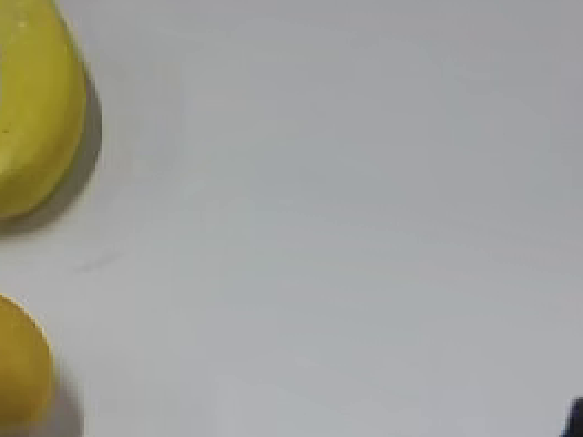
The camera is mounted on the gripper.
What distance is the point at (415,178) from the camera at? In inches, please. Answer: 16.8
Compute the depth of the point at (428,238) in camera coordinates. In inches, please. Answer: 16.1
Given 40 inches, is the point at (41,278) nearer the camera than that? Return a boolean. Answer: True
